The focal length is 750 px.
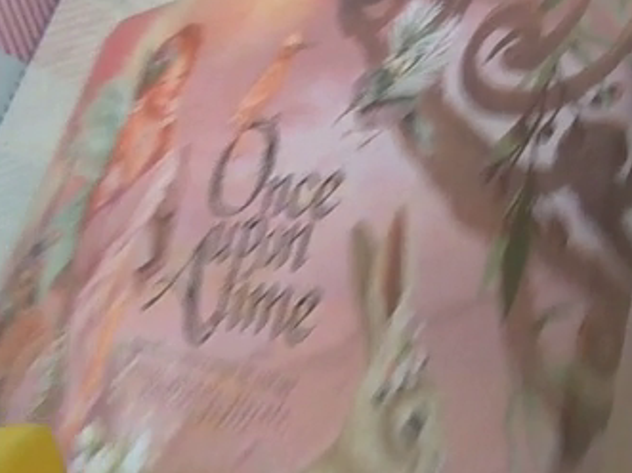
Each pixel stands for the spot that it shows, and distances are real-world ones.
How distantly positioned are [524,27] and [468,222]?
0.04 meters

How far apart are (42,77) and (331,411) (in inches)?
22.84

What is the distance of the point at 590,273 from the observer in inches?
4.59

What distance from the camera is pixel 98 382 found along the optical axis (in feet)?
0.72

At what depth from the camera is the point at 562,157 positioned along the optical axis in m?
0.13

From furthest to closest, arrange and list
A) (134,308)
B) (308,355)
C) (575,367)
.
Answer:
1. (134,308)
2. (308,355)
3. (575,367)

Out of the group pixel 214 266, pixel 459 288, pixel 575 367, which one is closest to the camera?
pixel 575 367

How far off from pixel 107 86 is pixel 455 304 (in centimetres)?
20.2

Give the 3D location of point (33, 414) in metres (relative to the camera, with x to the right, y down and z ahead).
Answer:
(-0.084, 0.053, 0.241)

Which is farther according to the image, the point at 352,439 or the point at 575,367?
the point at 352,439

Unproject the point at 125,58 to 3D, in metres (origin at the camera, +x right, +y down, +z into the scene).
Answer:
(-0.072, -0.068, 0.291)

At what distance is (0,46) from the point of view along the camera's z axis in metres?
0.75

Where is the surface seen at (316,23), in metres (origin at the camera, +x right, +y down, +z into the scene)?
(0.000, -0.058, 0.204)

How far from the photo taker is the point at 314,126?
0.19 meters

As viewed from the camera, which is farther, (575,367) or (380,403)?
(380,403)

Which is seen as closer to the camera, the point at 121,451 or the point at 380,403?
the point at 380,403

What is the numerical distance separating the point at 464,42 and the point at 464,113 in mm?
18

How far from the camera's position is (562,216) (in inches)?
4.88

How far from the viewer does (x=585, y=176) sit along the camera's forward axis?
12.3cm

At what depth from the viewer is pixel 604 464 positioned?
0.389 ft

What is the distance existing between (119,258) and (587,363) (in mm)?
160

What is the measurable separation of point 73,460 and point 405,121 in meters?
0.13

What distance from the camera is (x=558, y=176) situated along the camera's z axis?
0.13 metres
